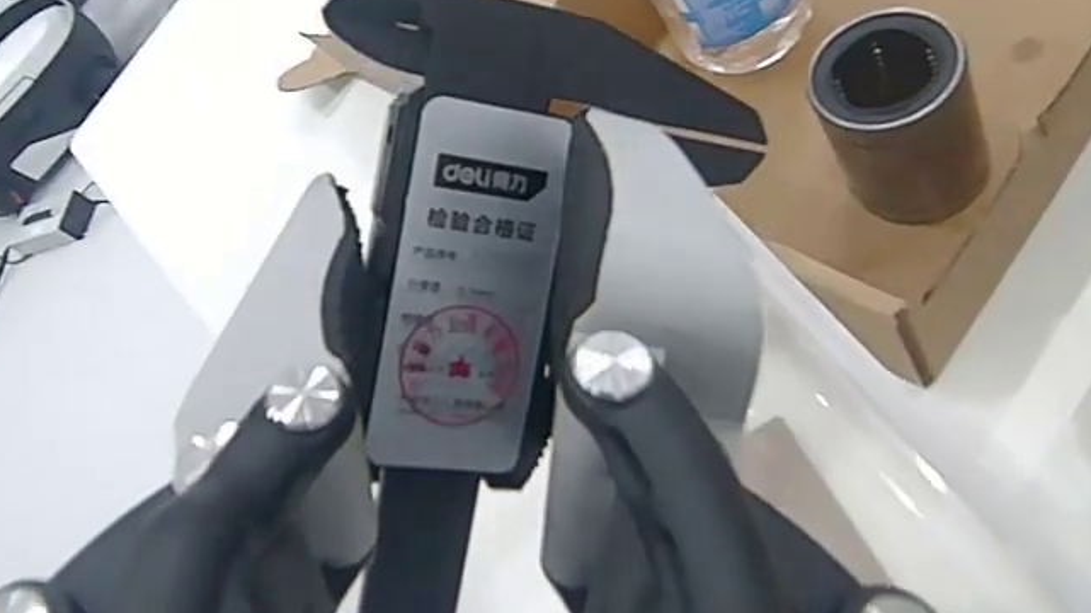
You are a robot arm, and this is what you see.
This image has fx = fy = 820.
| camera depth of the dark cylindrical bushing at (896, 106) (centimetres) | 26.8 |
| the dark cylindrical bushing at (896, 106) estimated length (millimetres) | 82 |
